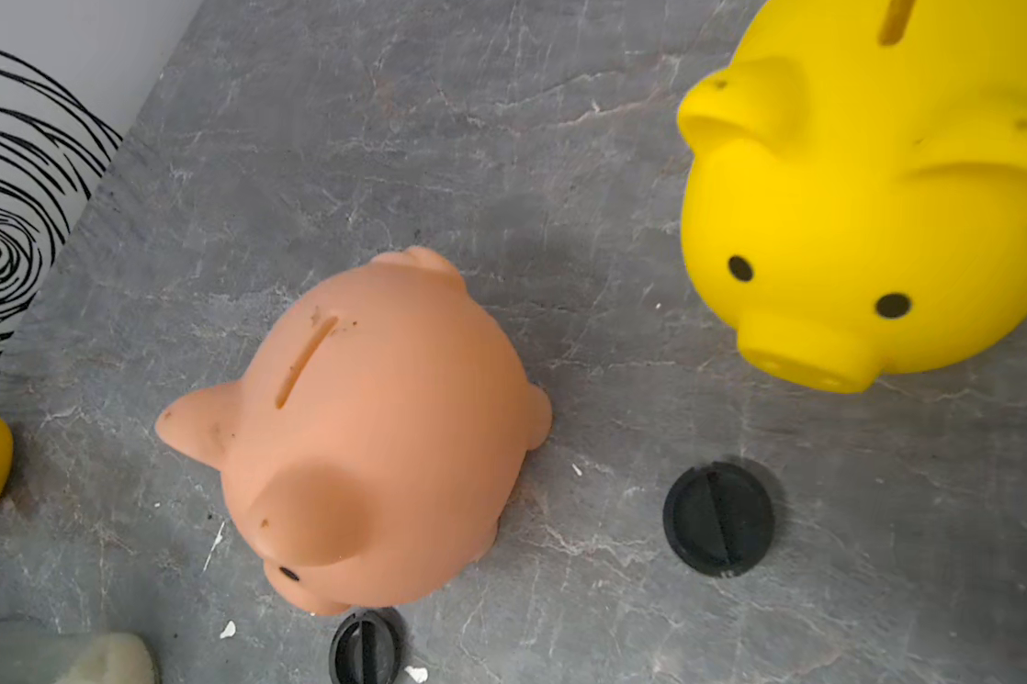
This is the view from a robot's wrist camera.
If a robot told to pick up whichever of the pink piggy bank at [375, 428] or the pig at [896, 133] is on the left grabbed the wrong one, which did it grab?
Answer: the pig
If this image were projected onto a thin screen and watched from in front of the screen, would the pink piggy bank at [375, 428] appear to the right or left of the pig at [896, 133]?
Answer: left
